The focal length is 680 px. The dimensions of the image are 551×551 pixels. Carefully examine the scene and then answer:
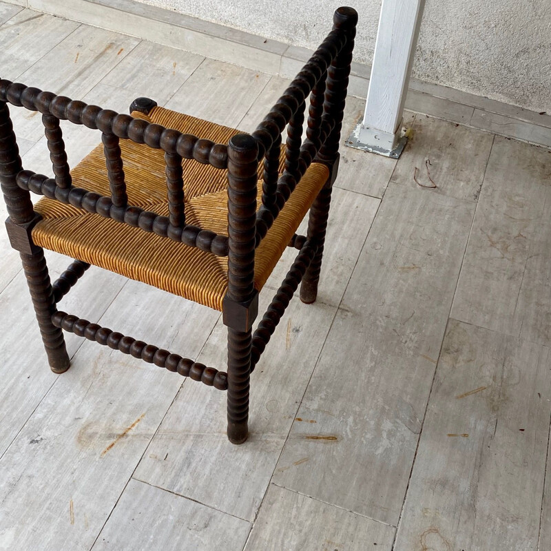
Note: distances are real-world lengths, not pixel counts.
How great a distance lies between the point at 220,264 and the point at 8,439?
0.65m

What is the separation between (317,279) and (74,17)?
5.62ft

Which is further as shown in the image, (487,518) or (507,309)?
(507,309)

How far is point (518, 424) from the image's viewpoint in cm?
152

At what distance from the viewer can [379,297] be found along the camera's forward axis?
1763 millimetres

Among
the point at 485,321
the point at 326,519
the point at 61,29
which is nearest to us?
the point at 326,519

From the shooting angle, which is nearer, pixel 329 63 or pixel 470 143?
pixel 329 63

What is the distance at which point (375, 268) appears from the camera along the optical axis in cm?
184

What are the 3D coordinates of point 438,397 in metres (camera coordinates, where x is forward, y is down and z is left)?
(1.56, 0.28, -0.37)

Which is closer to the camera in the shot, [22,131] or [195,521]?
[195,521]

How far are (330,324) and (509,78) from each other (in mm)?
1186

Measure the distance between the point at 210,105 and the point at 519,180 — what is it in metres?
1.06

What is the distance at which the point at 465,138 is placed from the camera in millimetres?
2301

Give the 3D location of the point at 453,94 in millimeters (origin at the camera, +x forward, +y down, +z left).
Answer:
(2367, -633, -621)

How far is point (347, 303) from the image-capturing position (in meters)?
1.75

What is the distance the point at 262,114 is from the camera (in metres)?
2.34

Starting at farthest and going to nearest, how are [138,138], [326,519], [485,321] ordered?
[485,321]
[326,519]
[138,138]

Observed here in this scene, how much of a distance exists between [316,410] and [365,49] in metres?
1.45

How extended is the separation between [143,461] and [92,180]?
23.2 inches

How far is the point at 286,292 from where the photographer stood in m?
1.44

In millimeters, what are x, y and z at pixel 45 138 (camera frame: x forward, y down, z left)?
(2133, -430, 724)

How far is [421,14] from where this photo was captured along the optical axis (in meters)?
1.95

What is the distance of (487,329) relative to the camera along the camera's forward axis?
1.71 metres
